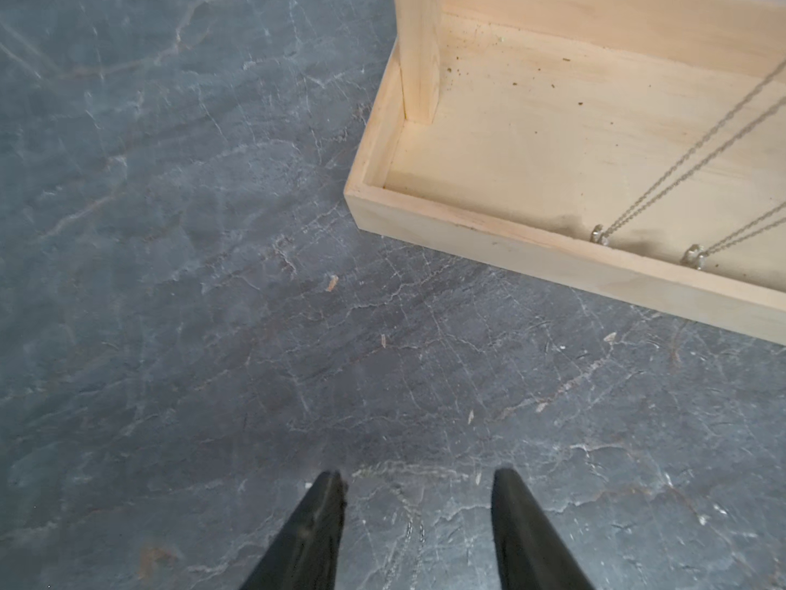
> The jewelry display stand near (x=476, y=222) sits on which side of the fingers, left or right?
My answer: right.
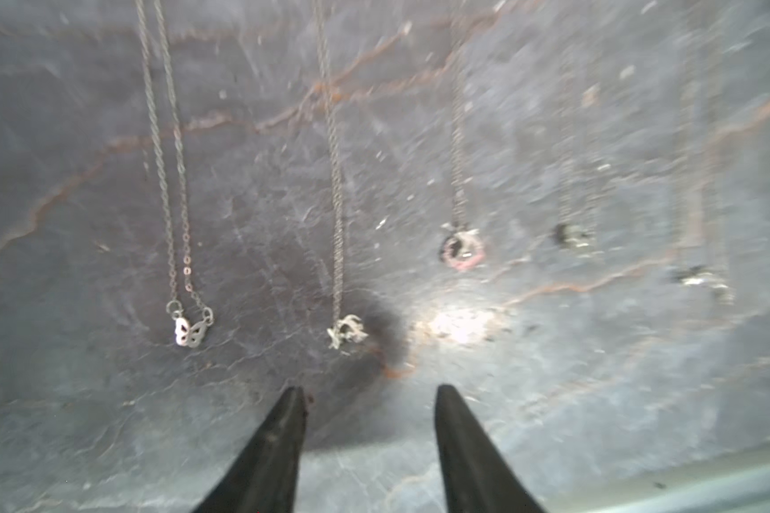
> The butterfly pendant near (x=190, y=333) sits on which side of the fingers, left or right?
My answer: left.
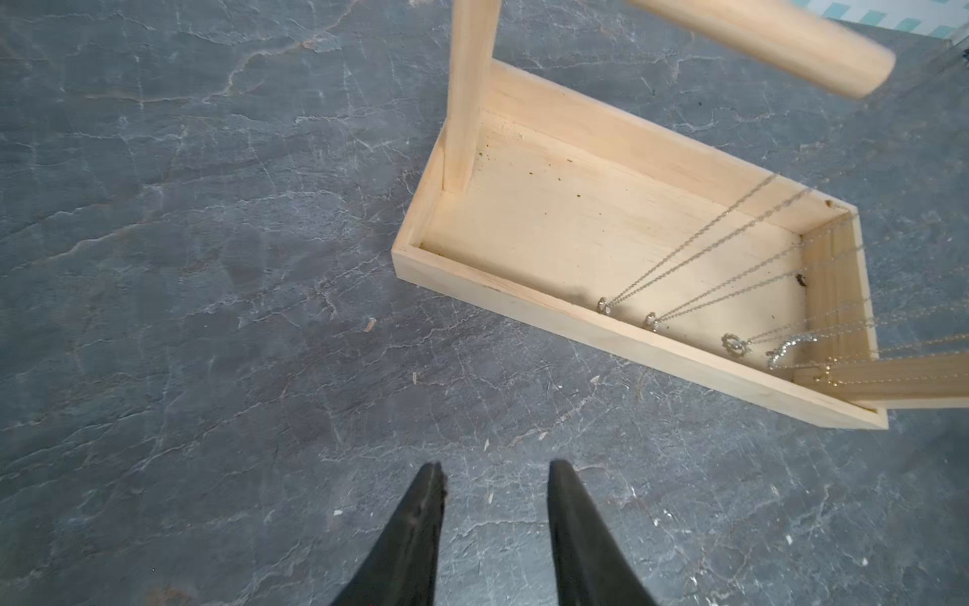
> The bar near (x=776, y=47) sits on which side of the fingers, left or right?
My answer: right.
